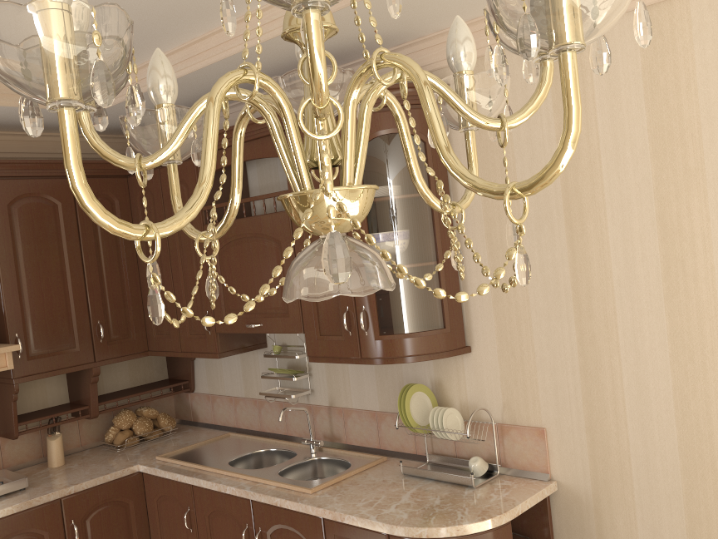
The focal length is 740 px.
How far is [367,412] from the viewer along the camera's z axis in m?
3.23

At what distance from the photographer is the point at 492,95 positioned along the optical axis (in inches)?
30.6

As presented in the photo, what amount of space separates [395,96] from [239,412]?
1.96 m

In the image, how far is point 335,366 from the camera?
3.35m

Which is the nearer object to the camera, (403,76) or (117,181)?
(403,76)

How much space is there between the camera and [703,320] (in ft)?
7.42

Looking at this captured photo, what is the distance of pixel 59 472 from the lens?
3.46 meters

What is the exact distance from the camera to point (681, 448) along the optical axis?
7.69ft

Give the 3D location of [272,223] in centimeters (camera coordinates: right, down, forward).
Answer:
(-36, -19, 308)

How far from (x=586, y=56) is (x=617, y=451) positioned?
131cm

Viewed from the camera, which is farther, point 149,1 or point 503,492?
point 503,492

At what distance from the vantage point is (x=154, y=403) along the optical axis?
4174mm

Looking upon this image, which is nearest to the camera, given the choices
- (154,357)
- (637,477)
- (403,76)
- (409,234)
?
(403,76)

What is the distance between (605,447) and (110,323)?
7.96 feet

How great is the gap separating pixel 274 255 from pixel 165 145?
247 centimetres

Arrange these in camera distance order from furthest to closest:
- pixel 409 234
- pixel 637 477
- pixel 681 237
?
pixel 409 234 → pixel 637 477 → pixel 681 237

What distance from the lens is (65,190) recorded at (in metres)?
3.56

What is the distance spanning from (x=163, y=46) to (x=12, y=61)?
259 cm

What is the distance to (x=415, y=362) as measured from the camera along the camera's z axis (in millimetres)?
2754

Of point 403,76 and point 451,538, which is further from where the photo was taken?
point 451,538

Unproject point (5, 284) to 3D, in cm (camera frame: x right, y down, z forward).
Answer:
(-161, 7, 332)

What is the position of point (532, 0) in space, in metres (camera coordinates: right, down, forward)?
(0.11, -0.16, 0.45)

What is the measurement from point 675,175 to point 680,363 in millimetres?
582
